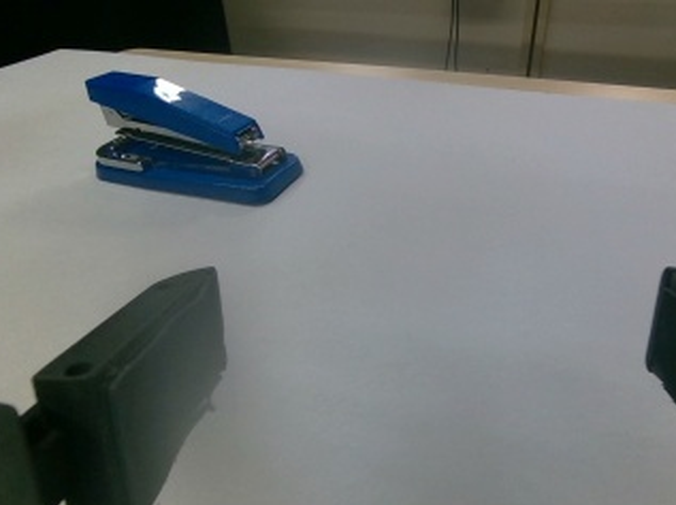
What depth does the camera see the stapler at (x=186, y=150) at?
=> Approx. 27.5 centimeters.
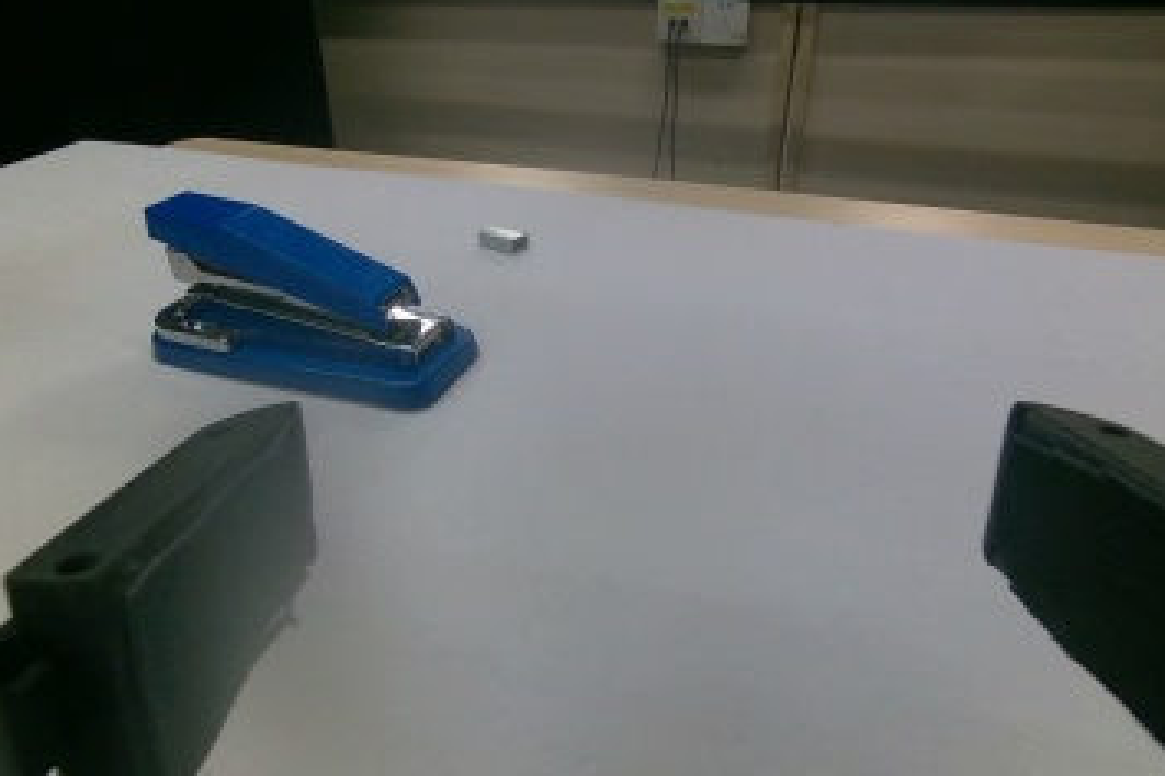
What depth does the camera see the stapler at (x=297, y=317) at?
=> Approx. 27.6 centimeters.
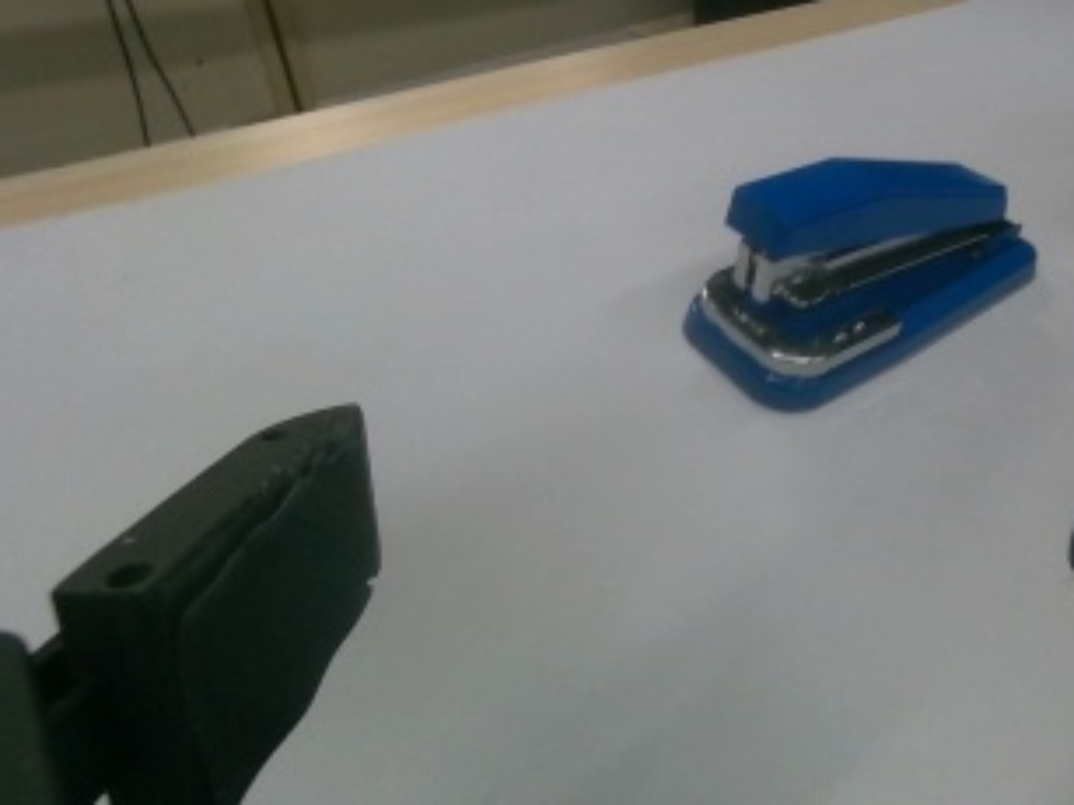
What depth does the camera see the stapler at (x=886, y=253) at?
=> Approx. 24.6 centimeters.
